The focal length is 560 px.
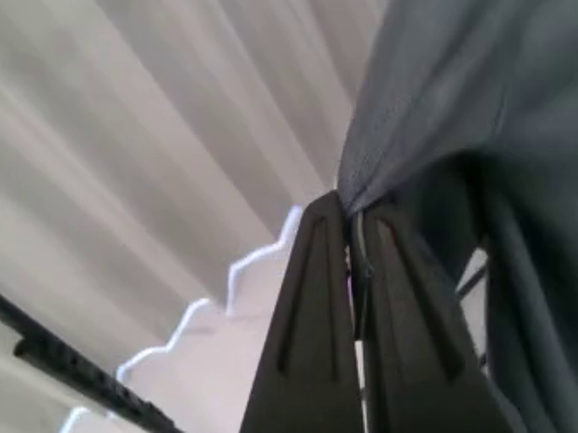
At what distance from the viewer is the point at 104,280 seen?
52.04 inches

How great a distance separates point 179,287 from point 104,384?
76.7 cm

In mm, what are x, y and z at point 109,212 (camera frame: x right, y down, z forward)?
(-404, -9, 1259)

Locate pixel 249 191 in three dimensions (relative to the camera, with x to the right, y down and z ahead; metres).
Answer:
(-0.100, -0.063, 1.439)

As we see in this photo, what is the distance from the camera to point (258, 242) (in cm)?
153.3

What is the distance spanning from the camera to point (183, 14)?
1157 millimetres

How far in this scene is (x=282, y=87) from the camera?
1349mm

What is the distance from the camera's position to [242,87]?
129.8cm

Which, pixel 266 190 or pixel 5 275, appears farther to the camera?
pixel 266 190

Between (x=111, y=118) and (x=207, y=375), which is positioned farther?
(x=207, y=375)

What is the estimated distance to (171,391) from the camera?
4.560ft

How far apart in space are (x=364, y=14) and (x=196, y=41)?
1.447 feet

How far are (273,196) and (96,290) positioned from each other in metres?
0.511

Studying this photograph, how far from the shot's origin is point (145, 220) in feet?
4.305

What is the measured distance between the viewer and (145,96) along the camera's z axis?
118.9 cm

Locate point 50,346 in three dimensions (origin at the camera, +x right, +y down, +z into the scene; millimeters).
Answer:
(-265, 146, 616)

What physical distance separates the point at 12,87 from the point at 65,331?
601 mm

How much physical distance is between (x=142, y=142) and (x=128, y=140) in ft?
0.104

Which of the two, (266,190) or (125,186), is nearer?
(125,186)

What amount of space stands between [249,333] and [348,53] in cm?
75.0

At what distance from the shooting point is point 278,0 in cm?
124.9
